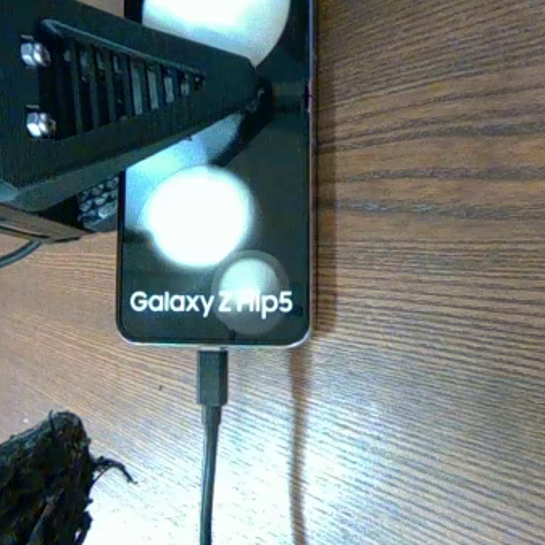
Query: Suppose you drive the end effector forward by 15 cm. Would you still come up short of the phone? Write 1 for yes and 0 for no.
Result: 0
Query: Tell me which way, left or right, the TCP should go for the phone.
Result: Left
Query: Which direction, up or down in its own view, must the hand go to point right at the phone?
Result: Up
